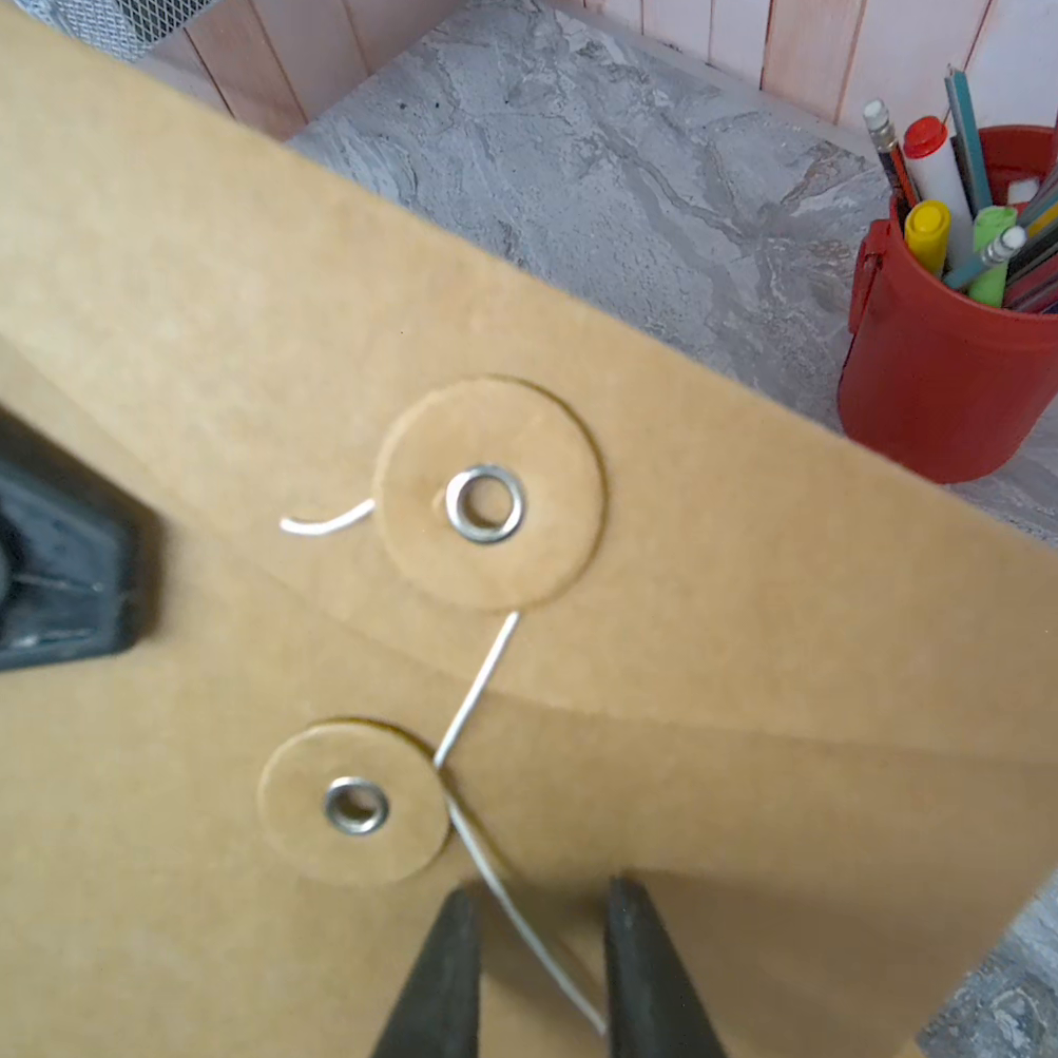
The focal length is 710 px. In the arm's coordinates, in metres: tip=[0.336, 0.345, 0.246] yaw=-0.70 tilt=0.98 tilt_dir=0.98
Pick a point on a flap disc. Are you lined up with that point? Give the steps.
Flap disc: at (488, 498)
Going straight down, the gripper lands at: (554, 928)
Error right in the image ≈ 0.001 m
Error up in the image ≈ 0.036 m
Image right, in the arm's axes = (cos(yaw), sin(yaw)) = (cos(-0.70), sin(-0.70)) = (0.765, -0.644)
Image up, in the arm's axes = (-sin(yaw), cos(yaw)) = (0.644, 0.765)
Move = error right * image right + error up * image up = 0.001 * (0.765, -0.644) + 0.036 * (0.644, 0.765) = (0.024, 0.027) m
Target = tip + move = (0.336, 0.345) + (0.024, 0.027) = (0.360, 0.372) m
Length of the move = sqrt(0.024^2 + 0.027^2) = 0.036 m
Lined up (within 0.02 m)? 0.036 >= 0.02, so no
